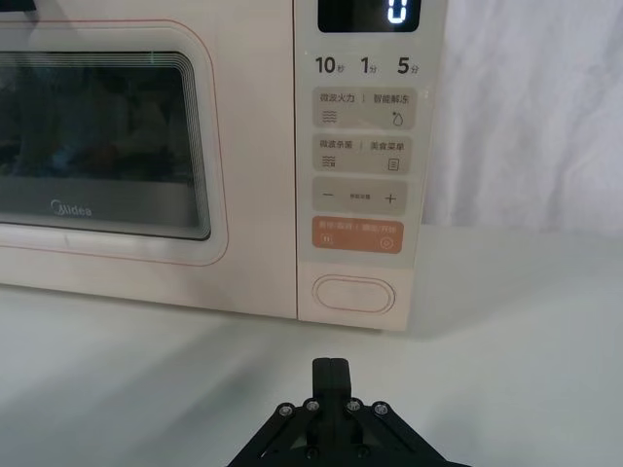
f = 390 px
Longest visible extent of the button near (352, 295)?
5.7 centimetres.
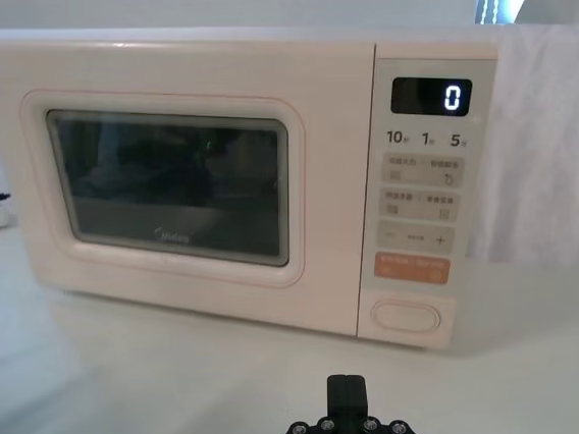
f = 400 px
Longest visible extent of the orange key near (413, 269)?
5.6 centimetres.
